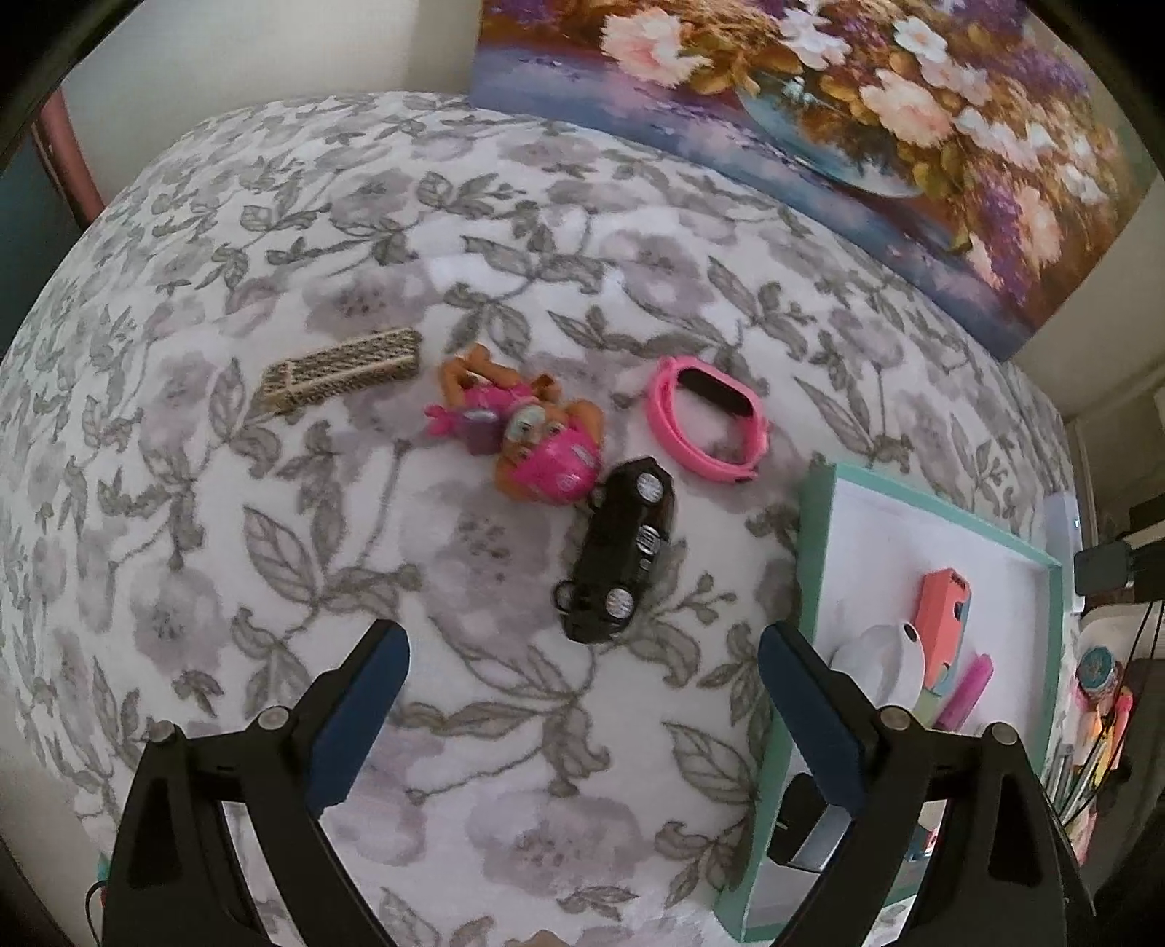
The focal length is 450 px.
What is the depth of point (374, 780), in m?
0.144
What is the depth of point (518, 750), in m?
0.158
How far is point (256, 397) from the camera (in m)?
0.182
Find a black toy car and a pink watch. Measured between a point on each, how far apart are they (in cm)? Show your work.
Black toy car: at (628, 530), depth ≈ 16.0 cm
Pink watch: at (697, 376), depth ≈ 20.4 cm
Gap in the image plane ≈ 8.1 cm
Depth gap = 20.4 - 16.0 = 4.4 cm
Straight-line distance = sqrt(gap in the image plane^2 + depth gap^2) = sqrt(8.1^2 + 4.4^2) = 9.2 cm
